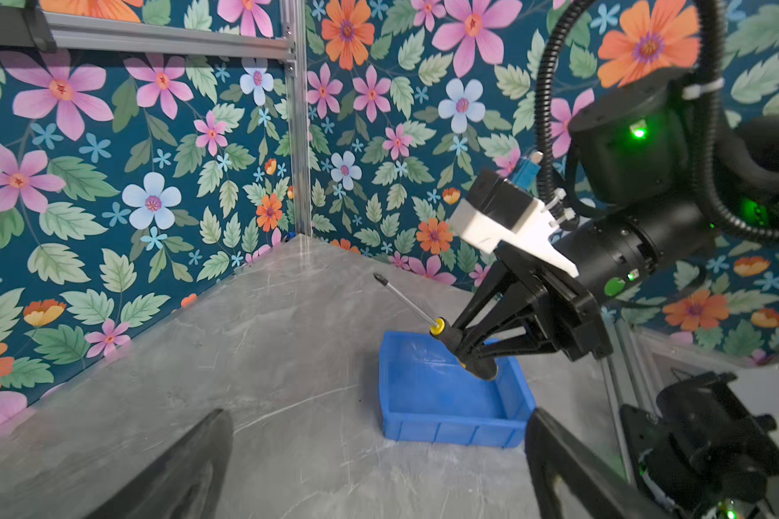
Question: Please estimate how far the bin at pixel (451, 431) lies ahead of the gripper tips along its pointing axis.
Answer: It's 18 centimeters.

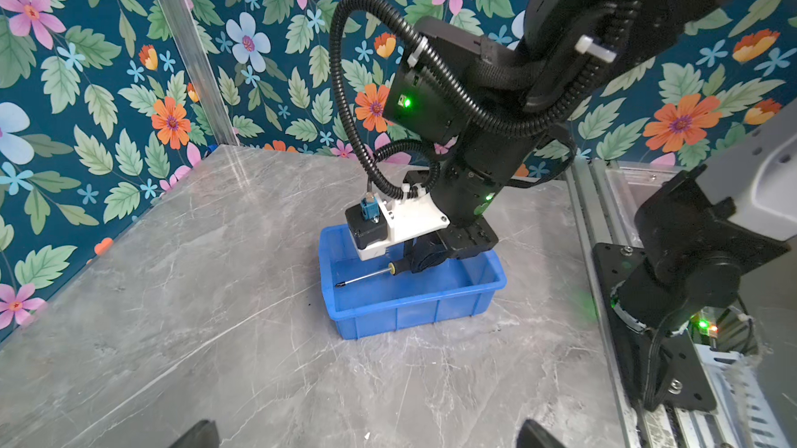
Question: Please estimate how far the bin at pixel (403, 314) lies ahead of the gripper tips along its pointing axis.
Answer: It's 22 centimeters.

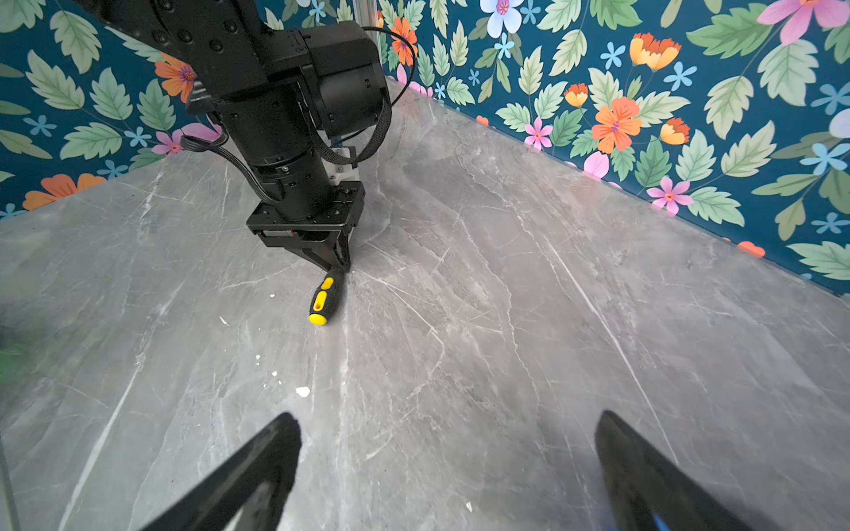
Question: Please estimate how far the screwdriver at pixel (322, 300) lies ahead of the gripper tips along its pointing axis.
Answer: It's 21 centimeters.

